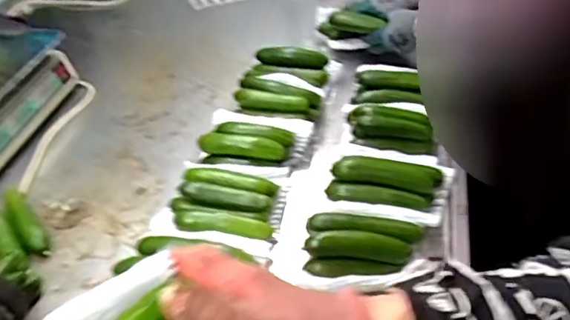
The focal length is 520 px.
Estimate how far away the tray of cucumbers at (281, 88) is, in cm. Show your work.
Edges: (239, 81), (328, 80)
True size ≈ 15.4 cm
Size in pixels = √((328 - 239)² + (81 - 80)²) = 89 px
Depth = focal length × true size / size in pixels = 520 × 15.4 / 89 = 90.0 cm
